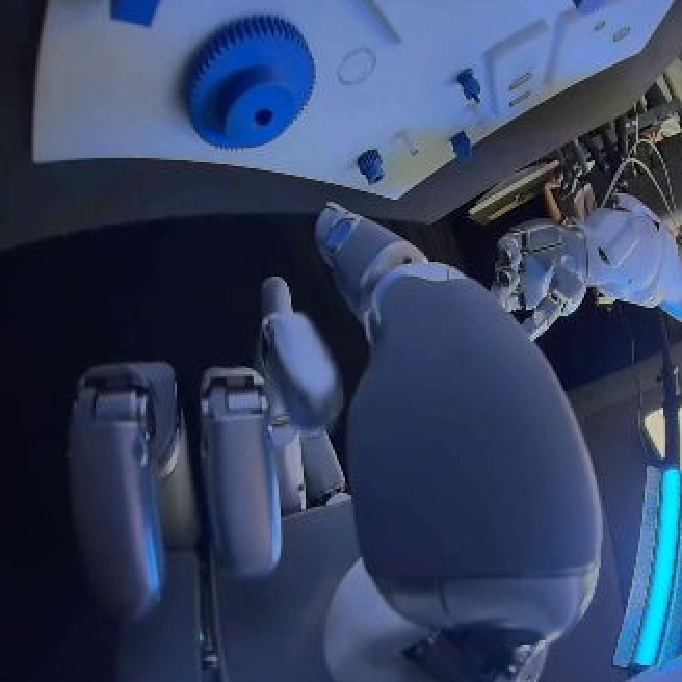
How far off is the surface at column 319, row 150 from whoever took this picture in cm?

20.1 centimetres.

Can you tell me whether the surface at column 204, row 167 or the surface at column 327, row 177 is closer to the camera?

The surface at column 204, row 167.

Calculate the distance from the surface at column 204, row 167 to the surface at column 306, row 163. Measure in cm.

8.5 centimetres.

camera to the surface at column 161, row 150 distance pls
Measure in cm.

12.3 centimetres.

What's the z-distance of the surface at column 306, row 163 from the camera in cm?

21.0 centimetres.

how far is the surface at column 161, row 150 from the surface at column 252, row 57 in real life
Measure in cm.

7.2 centimetres.

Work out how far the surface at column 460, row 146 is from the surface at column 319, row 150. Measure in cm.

17.2 centimetres.

